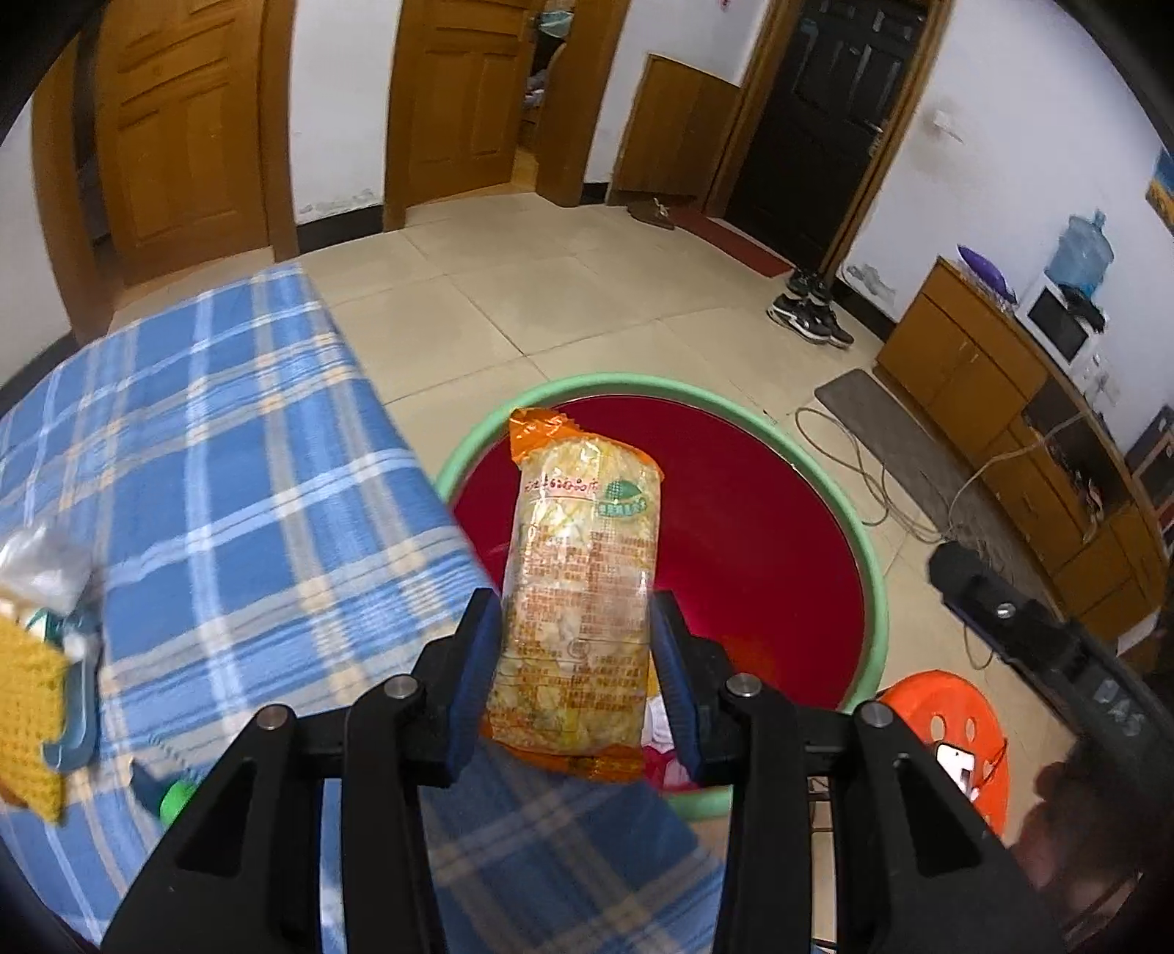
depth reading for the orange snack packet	10.5 centimetres.
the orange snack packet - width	3.7 centimetres.
